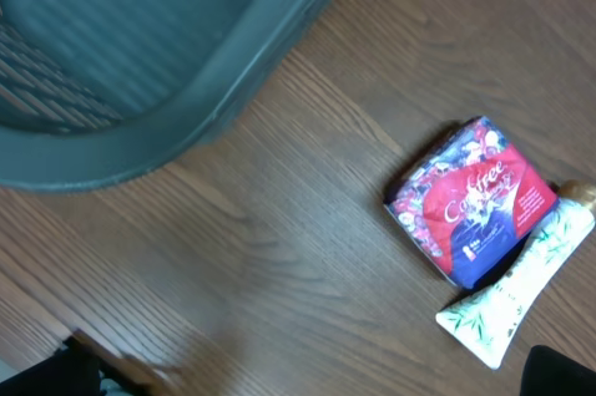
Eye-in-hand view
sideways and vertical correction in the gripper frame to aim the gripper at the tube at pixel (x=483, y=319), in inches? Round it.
7 to the right and 7 down
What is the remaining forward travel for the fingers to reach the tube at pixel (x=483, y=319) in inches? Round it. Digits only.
10
